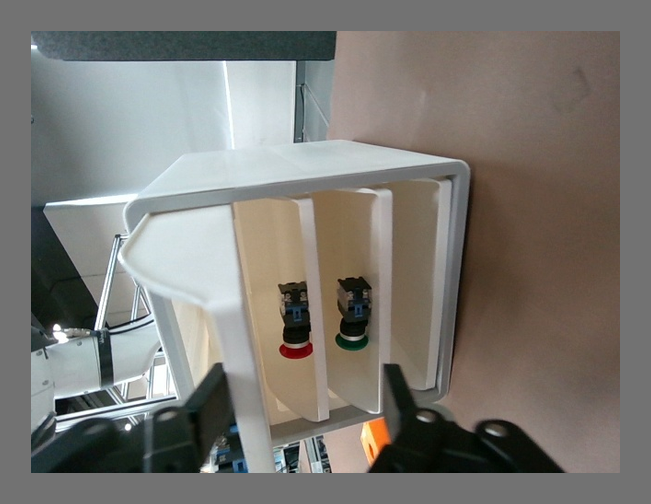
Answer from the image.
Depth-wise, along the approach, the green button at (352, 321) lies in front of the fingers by 229mm.
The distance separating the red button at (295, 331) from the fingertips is 219mm.
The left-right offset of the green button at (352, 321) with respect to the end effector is 37mm right.
